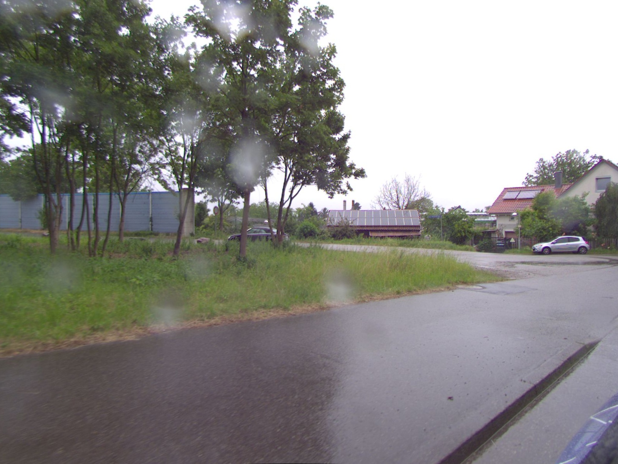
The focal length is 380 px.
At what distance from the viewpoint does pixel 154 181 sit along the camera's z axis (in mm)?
26382

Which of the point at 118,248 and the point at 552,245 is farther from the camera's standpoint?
the point at 552,245

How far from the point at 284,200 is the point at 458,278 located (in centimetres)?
1270

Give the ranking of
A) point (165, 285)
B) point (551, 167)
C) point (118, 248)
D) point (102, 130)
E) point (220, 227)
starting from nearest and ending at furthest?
point (165, 285)
point (102, 130)
point (118, 248)
point (220, 227)
point (551, 167)

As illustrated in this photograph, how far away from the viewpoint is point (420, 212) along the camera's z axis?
43.3 m

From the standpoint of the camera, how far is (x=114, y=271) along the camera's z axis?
8931 mm

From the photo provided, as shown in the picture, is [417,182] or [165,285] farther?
[417,182]

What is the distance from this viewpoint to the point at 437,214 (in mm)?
32366

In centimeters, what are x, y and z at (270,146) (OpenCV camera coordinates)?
(-109, -234, 1087)

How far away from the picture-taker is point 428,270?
11.4 metres

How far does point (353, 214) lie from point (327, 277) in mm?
35389

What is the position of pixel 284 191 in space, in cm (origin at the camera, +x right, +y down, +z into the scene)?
(-137, -221, 2150)

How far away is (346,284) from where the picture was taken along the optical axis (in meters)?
8.64

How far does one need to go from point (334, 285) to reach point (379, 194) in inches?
1640

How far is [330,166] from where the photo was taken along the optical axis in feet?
63.1

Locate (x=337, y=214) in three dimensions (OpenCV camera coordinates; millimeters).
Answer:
(3239, -1935, 44388)

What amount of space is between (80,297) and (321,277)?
489cm

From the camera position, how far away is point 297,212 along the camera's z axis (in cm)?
4255

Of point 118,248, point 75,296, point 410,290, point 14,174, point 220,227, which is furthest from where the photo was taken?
point 14,174

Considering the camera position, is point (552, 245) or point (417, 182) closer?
point (552, 245)

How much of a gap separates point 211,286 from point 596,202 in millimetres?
39116

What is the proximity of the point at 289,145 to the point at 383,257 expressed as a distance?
4172 mm

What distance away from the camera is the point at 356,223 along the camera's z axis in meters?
42.4
